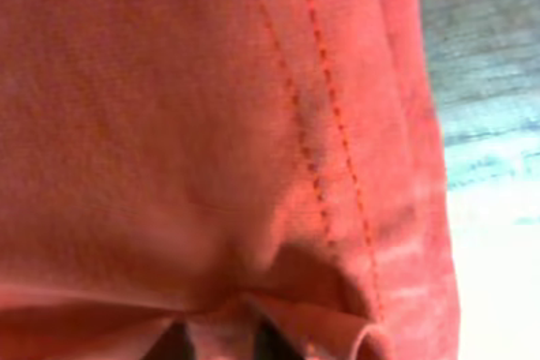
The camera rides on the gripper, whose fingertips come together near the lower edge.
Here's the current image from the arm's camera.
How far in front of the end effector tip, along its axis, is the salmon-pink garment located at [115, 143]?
Looking down the gripper's axis, the fingertips are behind the salmon-pink garment located at [115, 143] by 0.008 m.
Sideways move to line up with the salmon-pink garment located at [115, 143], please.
Relative to the jaws, the side-to-side position of the salmon-pink garment located at [115, 143] is 0.020 m left.
